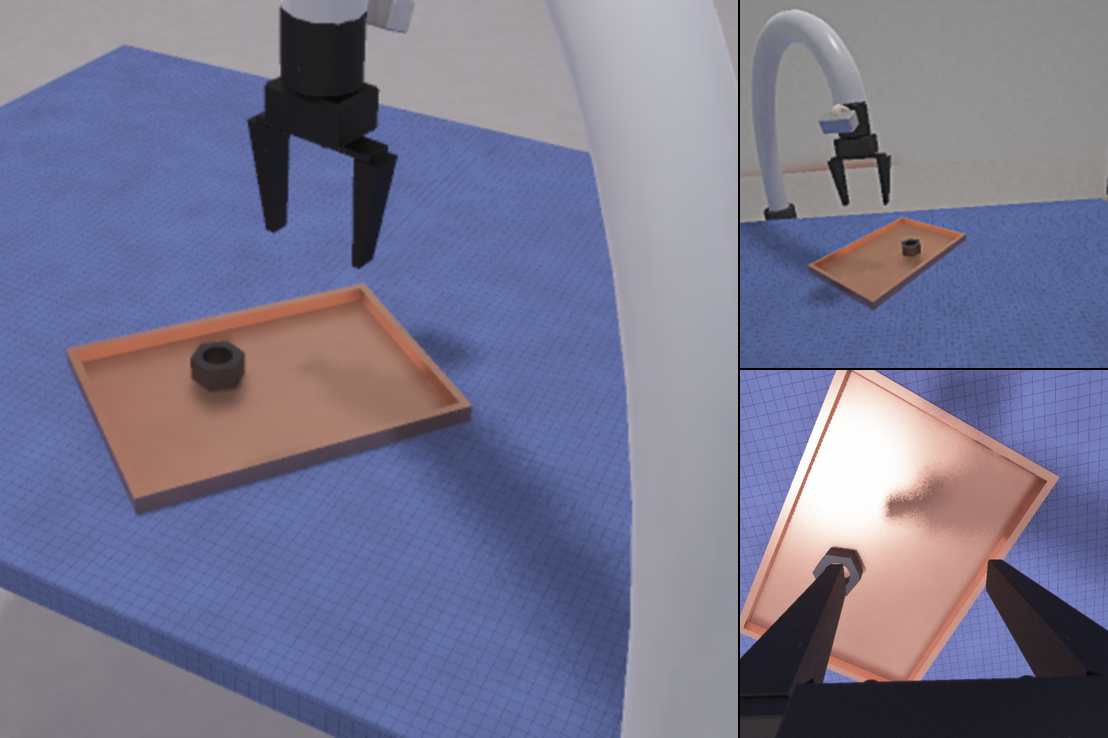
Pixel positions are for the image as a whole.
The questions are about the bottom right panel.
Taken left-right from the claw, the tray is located 0.008 metres to the left.
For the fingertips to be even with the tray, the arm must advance 0.126 metres.
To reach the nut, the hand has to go left.
